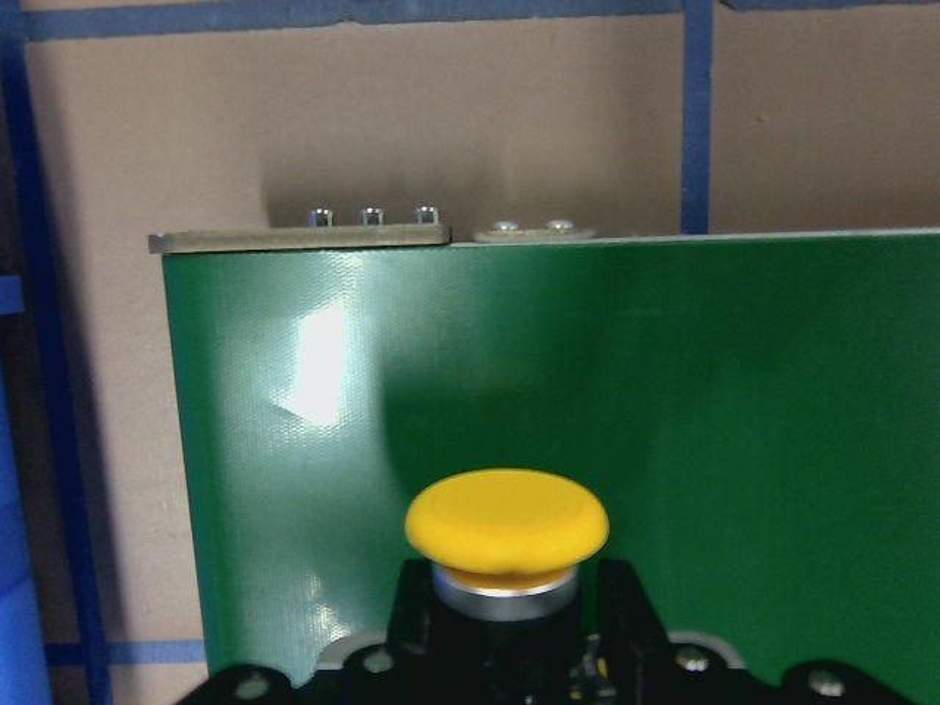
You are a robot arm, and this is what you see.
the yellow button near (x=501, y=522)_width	4.0 centimetres
